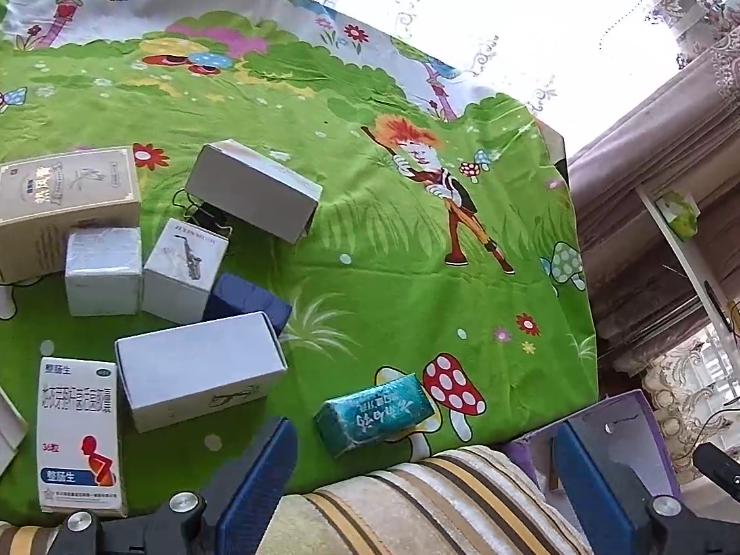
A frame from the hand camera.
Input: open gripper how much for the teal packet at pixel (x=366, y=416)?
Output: 1.3 in
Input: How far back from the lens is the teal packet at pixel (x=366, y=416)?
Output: 8.9 in
